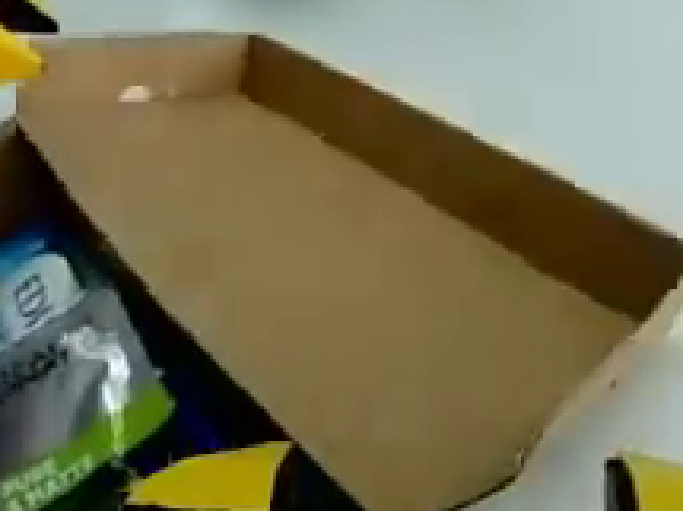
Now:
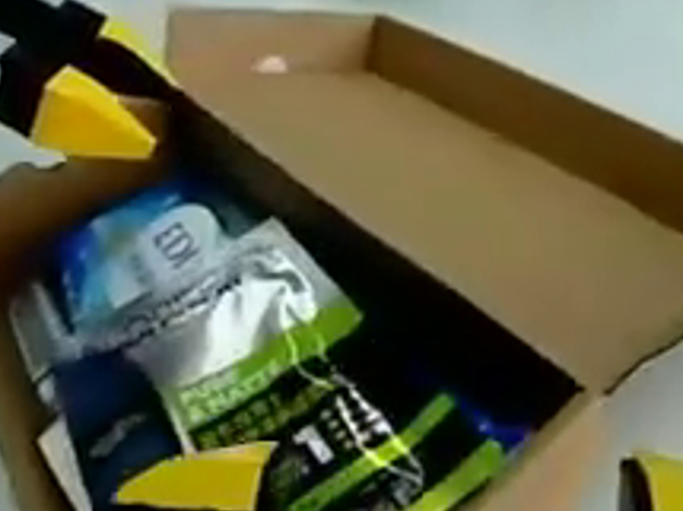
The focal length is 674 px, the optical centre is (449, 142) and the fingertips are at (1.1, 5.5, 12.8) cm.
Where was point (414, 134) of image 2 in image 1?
[282, 170]
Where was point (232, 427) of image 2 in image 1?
out of view
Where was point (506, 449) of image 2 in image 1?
out of view
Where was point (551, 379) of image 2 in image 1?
out of view
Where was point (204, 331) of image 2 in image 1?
[30, 413]
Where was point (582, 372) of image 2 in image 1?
out of view
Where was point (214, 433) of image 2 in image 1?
out of view
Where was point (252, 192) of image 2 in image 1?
[101, 248]
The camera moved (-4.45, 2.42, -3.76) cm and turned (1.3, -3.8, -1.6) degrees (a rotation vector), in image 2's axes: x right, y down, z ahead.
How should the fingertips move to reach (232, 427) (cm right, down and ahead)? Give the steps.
Same point in image 1: out of view, so can't triangulate
Depth ~ 19.4 cm
Right of the camera ~ -6.9 cm
Down from the camera ~ 9.1 cm
From the fingertips = (right, down, depth) - fingertips = (-6.9, 9.1, 19.4) - (1.1, 5.5, 12.8) = (-8.0, 3.6, 6.6) cm
Between the fingers? no
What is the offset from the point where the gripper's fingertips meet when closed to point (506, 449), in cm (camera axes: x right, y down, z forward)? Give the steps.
Same point in image 1: out of view, so can't triangulate
Depth ~ 18.4 cm
Right of the camera ~ 1.7 cm
Down from the camera ~ 9.1 cm
From the fingertips = (right, down, depth) - fingertips = (1.7, 9.1, 18.4) - (1.1, 5.5, 12.8) = (0.6, 3.6, 5.6) cm
Between the fingers? no
